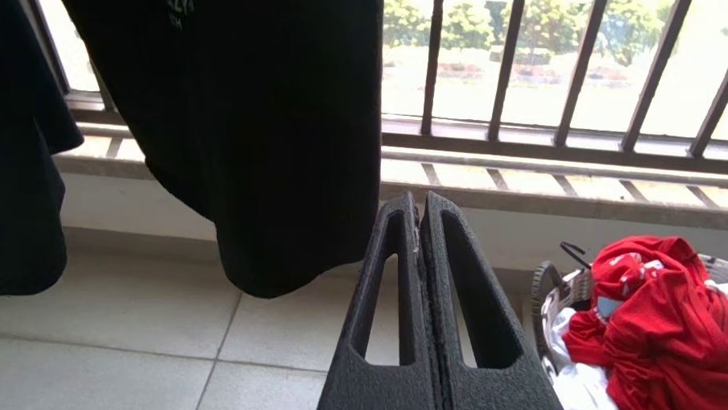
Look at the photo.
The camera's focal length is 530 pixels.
- Which is the far one, the spot at pixel column 120, row 223 or the spot at pixel column 295, row 36?
- the spot at pixel column 120, row 223
- What's the camera depth reading for the spot at pixel column 407, row 82?
- roughly 98.8 cm
- What is the distance between the camera and the spot at pixel column 318, row 221?
- roughly 40.3 cm
- What is the depth value of the spot at pixel column 58, row 347?
- roughly 99.1 cm
- So how far away from us is the spot at pixel column 74, row 55 in this picture?
- roughly 110.0 cm
- What's the z-distance of the spot at pixel column 695, row 164 from the camera?
- roughly 95.0 cm
